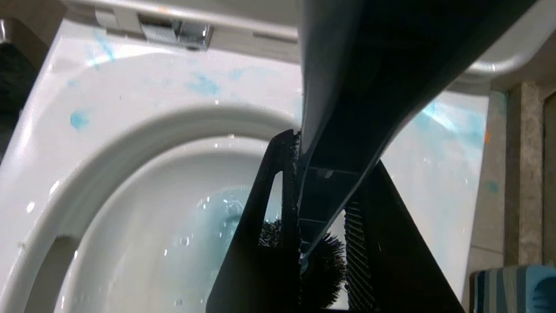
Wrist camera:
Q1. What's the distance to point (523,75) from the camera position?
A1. 0.734 metres

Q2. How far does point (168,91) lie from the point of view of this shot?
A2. 0.311 metres

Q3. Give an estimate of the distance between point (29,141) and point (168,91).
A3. 0.118 metres

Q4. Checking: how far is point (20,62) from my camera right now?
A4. 0.507 metres

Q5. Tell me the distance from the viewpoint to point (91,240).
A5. 0.328 metres

